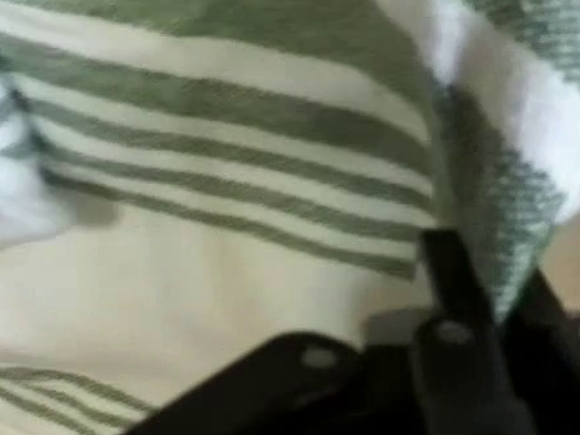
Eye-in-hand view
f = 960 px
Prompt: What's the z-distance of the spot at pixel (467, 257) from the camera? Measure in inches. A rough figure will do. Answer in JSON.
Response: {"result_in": 6}

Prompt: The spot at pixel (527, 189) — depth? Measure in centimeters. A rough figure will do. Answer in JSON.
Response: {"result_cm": 14}

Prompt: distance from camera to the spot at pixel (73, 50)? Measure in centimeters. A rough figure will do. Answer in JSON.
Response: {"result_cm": 26}

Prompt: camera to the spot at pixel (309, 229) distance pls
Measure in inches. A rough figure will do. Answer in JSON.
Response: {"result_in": 10}

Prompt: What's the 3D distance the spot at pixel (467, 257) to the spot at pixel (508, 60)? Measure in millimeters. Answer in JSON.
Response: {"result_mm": 33}

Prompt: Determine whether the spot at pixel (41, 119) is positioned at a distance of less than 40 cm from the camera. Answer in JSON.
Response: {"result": true}

